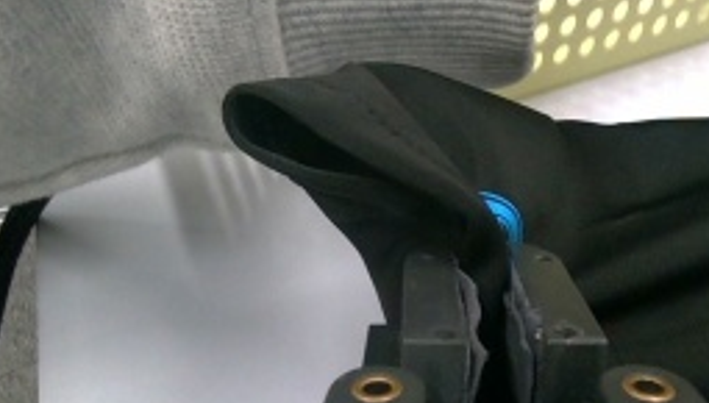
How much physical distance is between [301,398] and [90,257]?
0.359 feet

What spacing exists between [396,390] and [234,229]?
0.654ft

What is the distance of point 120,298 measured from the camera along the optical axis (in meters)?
0.241

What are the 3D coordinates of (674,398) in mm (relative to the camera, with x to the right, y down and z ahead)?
(36, 22, 63)

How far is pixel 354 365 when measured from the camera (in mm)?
213

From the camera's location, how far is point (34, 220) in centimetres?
26.6

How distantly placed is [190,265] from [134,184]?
0.056 meters

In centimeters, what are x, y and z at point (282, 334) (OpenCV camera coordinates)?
(-2.6, 4.9, 22.4)

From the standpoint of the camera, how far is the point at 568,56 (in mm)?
290

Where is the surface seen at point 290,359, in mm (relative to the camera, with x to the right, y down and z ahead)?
(-22, 57, 218)

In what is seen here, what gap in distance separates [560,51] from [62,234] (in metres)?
0.235

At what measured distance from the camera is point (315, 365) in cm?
21.5

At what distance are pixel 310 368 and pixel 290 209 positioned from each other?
2.97 inches

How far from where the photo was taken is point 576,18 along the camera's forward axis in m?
0.272

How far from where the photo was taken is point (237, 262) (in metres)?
0.248

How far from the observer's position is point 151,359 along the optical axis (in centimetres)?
22.2

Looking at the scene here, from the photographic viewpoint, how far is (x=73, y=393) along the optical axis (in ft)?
0.710

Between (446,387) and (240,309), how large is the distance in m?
0.168
